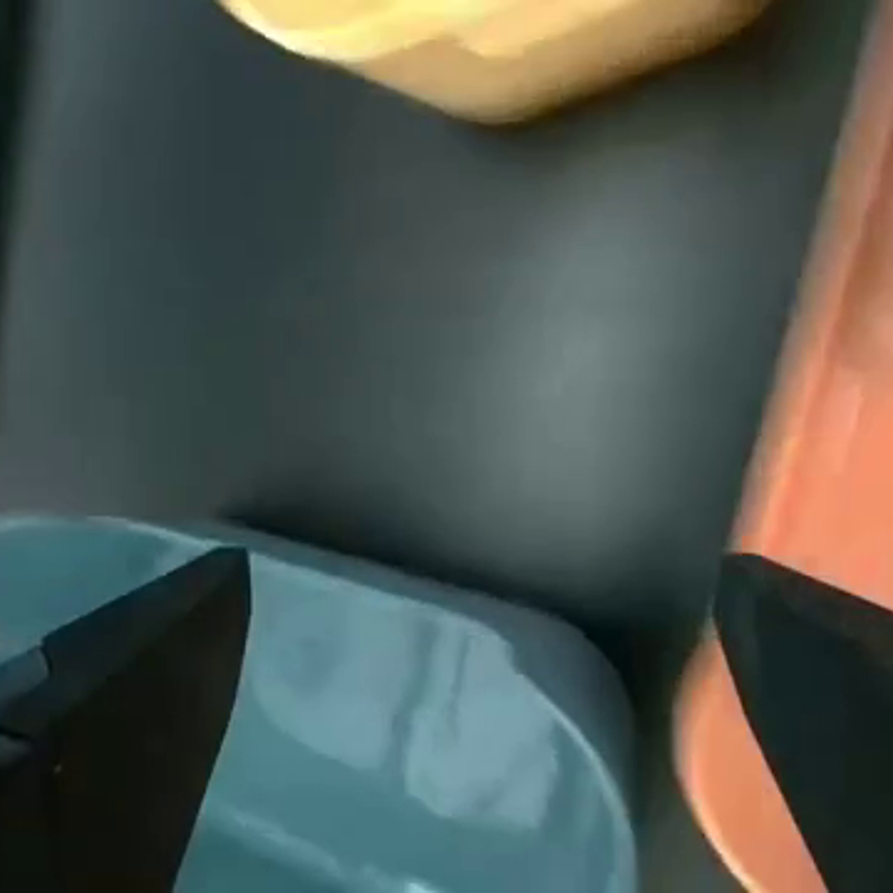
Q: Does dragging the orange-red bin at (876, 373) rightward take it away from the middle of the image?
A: Yes.
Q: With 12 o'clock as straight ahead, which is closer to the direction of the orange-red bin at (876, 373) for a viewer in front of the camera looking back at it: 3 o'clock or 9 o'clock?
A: 9 o'clock.
